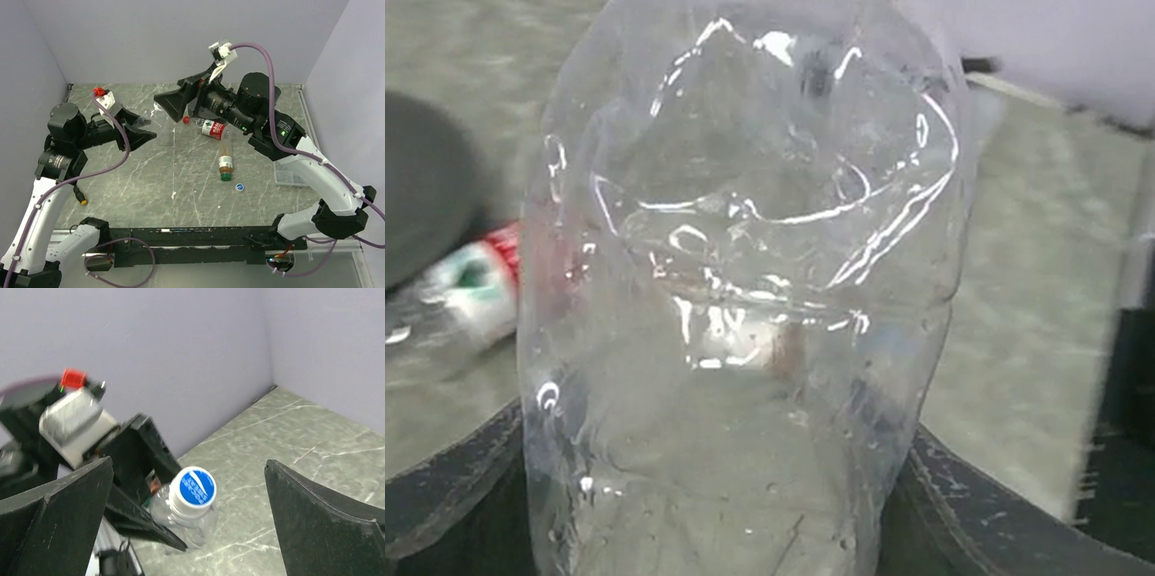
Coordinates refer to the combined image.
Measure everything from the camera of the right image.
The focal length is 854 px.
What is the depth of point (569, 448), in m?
0.100
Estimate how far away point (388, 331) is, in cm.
54.3
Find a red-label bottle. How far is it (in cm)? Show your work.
Position in the image: (438, 303)
Edges: (396, 290), (457, 375)
Size in the image = sqrt((457 - 396)**2 + (375 - 290)**2) = 105 px
Real size ~ 6.8 cm
Distance = focal length * real size / size in the image = 854 * 6.8 / 105 = 55.3 cm
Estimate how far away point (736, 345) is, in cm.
9.2
